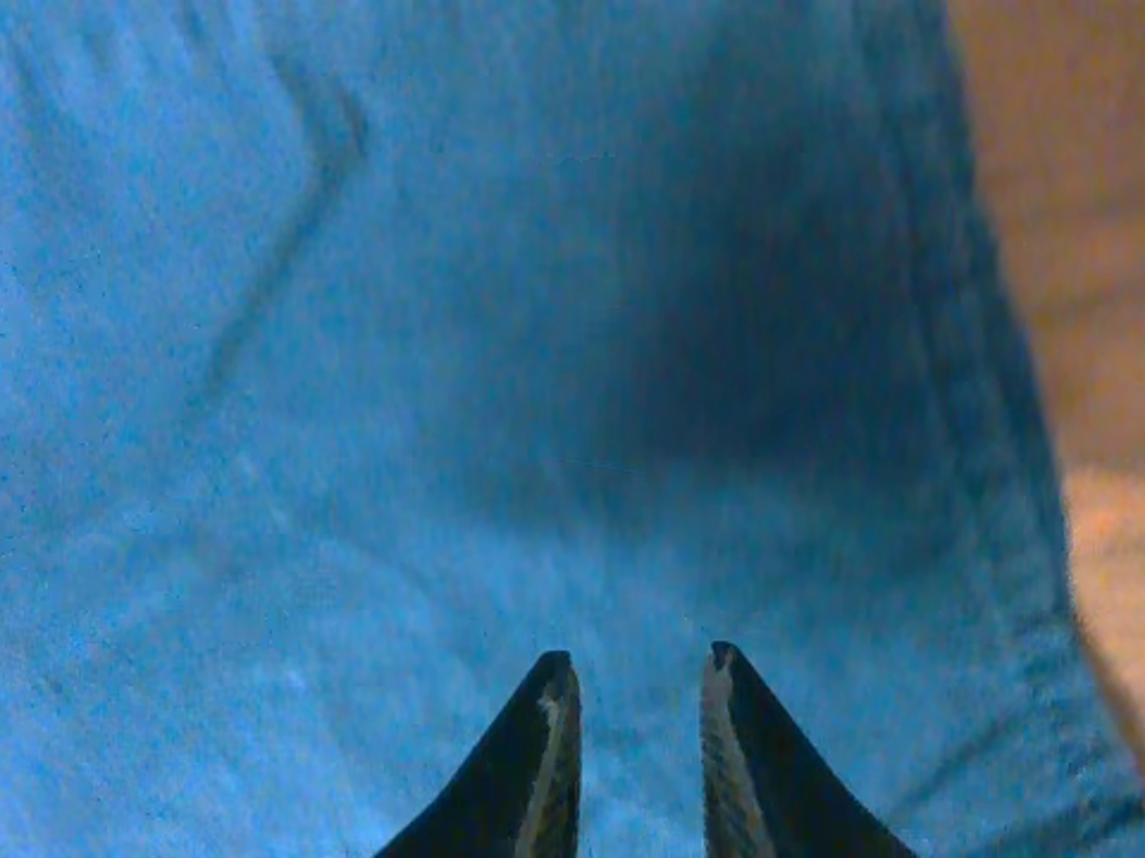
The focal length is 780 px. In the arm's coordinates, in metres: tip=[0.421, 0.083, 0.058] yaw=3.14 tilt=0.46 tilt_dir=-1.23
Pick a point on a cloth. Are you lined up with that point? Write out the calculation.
Cloth: at (354, 356)
Where the gripper would land: (689, 596)
Offset right in the picture ≈ -0.074 m
Offset up in the picture ≈ 0.051 m
Picture right, in the arm's axes = (cos(yaw), sin(yaw)) = (cos(3.14), sin(3.14)) = (-1.000, 0.002)
Picture up, in the arm's axes = (-sin(yaw), cos(yaw)) = (-0.002, -1.000)
Move = offset right × picture right + offset up × picture up = -0.074 × (-1.000, 0.002) + 0.051 × (-0.002, -1.000) = (0.074, -0.051) m
Goal = tip + move = (0.421, 0.083) + (0.074, -0.051) = (0.495, 0.032) m
Length of the move = √(0.074² + (-0.051)²) = 0.090 m
Lined up (within 0.02 m)? 0.090 ≥ 0.02, so no
